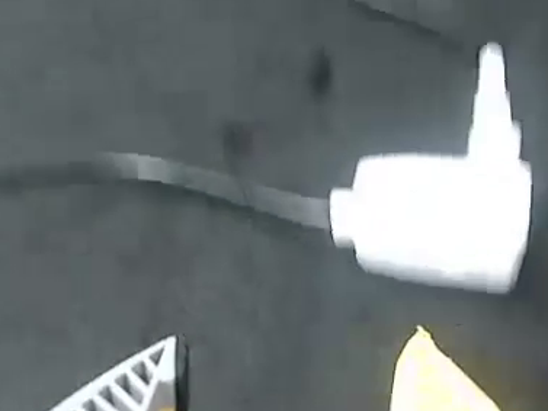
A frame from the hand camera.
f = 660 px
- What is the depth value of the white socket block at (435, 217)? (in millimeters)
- 213 millimeters
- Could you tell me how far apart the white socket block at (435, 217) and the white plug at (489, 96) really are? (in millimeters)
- 58 millimeters
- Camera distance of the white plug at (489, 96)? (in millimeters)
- 245 millimeters
